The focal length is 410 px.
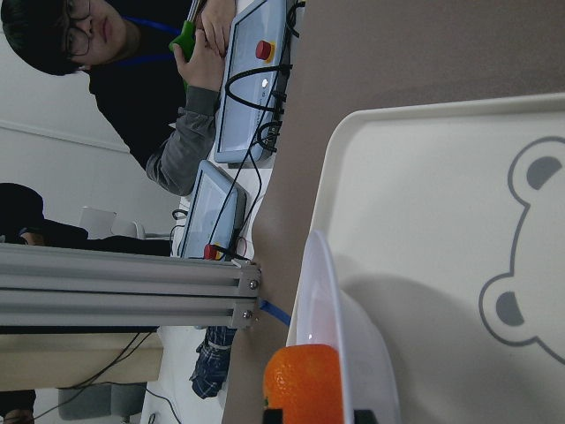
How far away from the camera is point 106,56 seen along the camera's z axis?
0.967 metres

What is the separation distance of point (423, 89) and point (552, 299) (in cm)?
15.4

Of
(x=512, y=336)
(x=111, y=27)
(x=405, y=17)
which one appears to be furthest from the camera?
(x=111, y=27)

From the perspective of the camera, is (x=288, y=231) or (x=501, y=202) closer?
(x=501, y=202)

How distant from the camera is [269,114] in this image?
629 mm

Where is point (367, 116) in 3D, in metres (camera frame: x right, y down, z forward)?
(0.063, -0.071, 0.307)

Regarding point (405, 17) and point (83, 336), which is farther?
point (83, 336)

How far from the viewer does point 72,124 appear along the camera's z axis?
200.0cm

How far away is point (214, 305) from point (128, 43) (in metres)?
0.828

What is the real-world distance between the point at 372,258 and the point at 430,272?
51mm

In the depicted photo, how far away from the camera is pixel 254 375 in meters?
0.415

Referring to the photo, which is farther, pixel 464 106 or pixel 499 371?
pixel 464 106

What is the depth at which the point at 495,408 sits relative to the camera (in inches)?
8.04

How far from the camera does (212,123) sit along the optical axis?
933mm

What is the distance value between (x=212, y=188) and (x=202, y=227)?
0.084 m

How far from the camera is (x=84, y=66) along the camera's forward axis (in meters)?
0.971

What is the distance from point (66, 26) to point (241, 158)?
0.526 metres

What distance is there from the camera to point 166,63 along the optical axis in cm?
104.8

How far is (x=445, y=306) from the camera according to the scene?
0.237 metres

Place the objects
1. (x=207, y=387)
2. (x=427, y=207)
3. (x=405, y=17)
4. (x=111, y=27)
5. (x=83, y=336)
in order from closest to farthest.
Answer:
(x=427, y=207), (x=405, y=17), (x=207, y=387), (x=111, y=27), (x=83, y=336)

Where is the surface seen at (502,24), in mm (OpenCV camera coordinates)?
(125, -106, 232)

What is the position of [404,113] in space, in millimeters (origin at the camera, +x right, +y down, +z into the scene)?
(82, -66, 275)

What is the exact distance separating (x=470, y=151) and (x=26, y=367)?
1.050 meters
